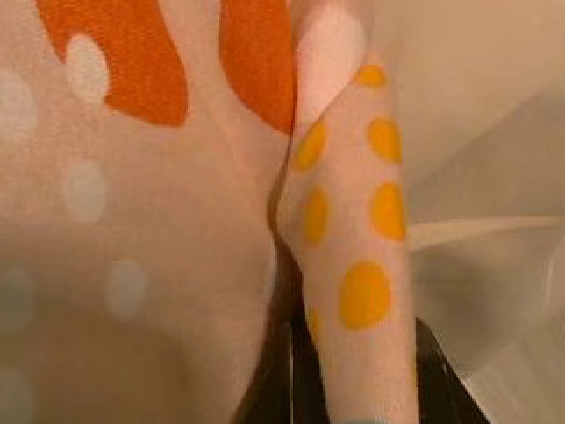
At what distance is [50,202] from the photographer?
6.9cm

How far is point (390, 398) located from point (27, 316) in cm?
3.6

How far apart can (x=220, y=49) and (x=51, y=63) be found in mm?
27

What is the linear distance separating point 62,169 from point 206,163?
0.021 metres

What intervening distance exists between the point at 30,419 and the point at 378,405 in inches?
1.35

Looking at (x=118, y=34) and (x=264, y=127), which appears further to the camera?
(x=264, y=127)

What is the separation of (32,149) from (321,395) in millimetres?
38

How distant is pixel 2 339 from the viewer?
6.8 centimetres

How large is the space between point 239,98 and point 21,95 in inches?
1.26

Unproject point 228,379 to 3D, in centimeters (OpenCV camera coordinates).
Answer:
(-0.7, 2.1, 8.9)

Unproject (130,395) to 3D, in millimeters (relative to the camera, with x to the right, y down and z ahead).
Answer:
(-17, 20, 78)

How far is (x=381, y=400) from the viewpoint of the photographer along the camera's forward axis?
2.70 inches

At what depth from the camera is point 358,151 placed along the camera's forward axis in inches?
3.49

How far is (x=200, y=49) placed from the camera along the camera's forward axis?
0.088 metres

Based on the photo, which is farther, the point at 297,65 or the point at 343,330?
the point at 297,65

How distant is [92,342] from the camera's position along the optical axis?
74 millimetres

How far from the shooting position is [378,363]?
7.1cm

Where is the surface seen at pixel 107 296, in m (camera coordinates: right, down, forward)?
(-0.018, 0.009, 0.075)

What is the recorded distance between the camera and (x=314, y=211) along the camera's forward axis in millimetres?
85

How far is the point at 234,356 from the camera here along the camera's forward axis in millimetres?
90
